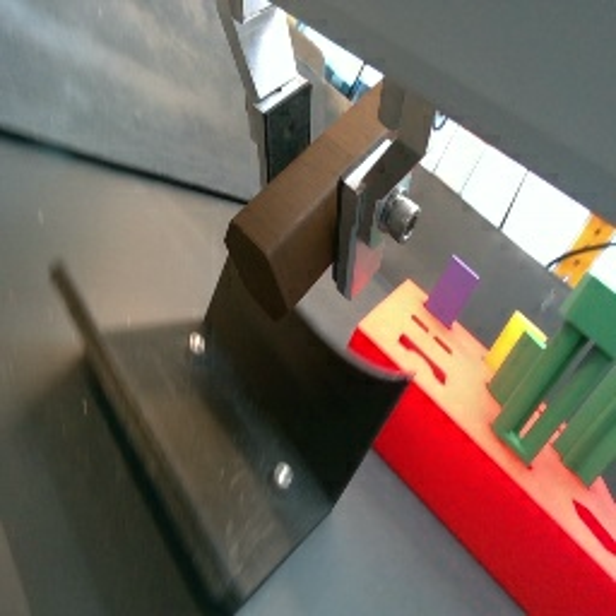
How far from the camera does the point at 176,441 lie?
0.556 feet

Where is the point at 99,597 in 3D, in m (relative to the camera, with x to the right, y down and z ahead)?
(-0.066, 0.071, 0.121)

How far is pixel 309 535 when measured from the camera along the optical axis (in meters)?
0.186

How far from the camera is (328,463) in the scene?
199mm

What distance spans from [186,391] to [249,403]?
0.037m

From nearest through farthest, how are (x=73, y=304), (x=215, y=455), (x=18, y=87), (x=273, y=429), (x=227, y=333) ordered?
(x=73, y=304) < (x=215, y=455) < (x=273, y=429) < (x=227, y=333) < (x=18, y=87)

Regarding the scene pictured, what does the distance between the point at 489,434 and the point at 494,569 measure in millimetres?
64

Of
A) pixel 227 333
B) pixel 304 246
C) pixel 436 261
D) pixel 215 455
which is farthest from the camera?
pixel 436 261

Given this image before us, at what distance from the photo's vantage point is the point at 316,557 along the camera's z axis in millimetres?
179

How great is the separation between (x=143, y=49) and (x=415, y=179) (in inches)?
16.58

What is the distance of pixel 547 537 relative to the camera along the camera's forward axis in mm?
228

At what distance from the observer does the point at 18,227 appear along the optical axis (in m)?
0.216

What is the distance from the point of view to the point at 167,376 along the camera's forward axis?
19.3 cm

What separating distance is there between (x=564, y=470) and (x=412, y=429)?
0.487 feet

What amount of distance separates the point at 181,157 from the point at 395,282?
1.194 ft

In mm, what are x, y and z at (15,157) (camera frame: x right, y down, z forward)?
(-201, -79, 262)

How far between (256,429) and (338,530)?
0.193 ft

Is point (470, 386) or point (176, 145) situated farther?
point (176, 145)

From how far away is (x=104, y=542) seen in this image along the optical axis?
0.132 metres

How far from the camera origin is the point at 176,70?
1.315 ft

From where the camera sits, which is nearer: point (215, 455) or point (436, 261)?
point (215, 455)

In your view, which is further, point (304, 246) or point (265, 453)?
point (265, 453)

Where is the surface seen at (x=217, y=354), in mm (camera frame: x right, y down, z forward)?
(-51, 21, 228)
